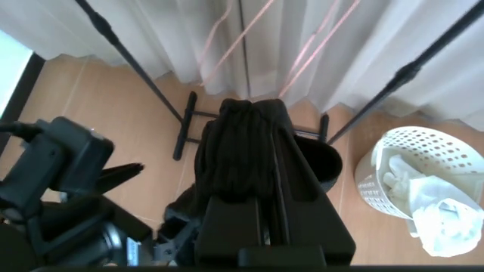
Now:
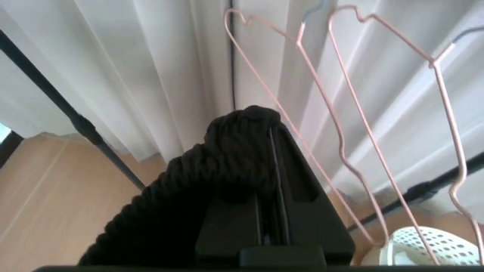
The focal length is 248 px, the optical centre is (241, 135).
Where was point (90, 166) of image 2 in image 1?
[110, 85]
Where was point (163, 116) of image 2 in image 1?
[173, 25]
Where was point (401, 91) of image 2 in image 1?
out of view
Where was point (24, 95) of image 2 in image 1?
[37, 11]
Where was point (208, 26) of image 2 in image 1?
out of view
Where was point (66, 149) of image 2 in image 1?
[85, 69]
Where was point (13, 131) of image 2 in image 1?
[34, 53]
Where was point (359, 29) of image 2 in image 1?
out of view
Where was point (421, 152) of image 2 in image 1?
hidden
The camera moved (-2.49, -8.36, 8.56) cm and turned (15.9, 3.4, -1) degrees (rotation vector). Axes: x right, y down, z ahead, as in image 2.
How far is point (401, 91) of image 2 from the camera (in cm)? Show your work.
In image 1: out of view, so can't triangulate
Depth ≈ 56.9 cm
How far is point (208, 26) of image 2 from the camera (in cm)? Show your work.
In image 1: out of view, so can't triangulate
Depth ≈ 52.4 cm
